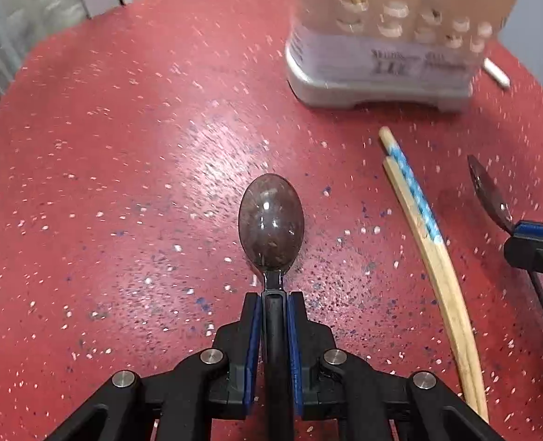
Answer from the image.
far object the point at (264, 373) vs the point at (405, 294) = point at (405, 294)
lens-to-point at (280, 186) distance (inches) = 5.1
measured depth of the point at (454, 10) (inches) = 4.2
depth difference (the point at (431, 297) farther than the point at (338, 361)) (inches) = 2.1
the point at (297, 304) camera distance (inches) = 4.2
